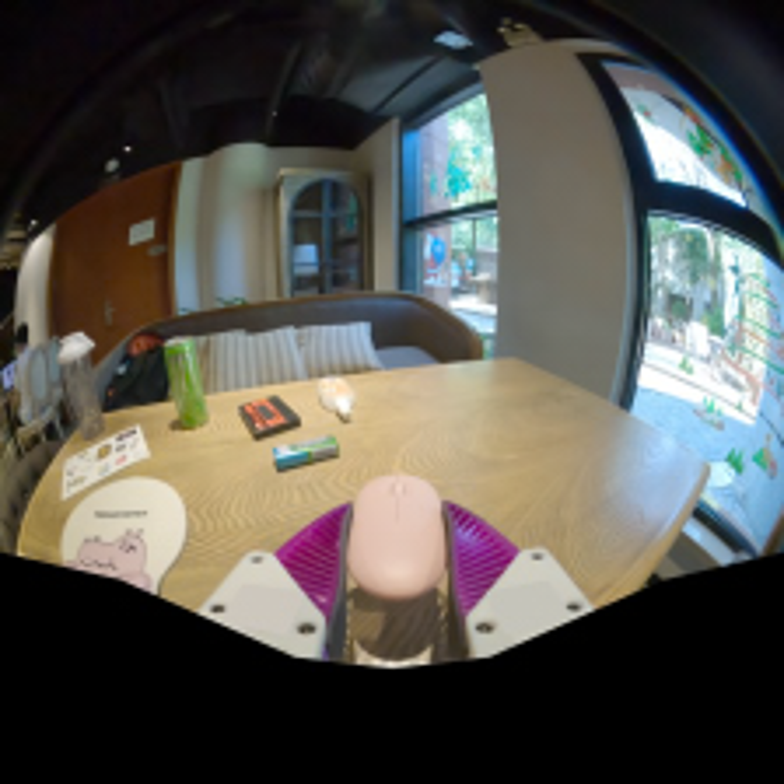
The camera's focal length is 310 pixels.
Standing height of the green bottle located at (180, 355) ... 14.5 cm
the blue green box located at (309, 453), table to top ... 2.1 cm
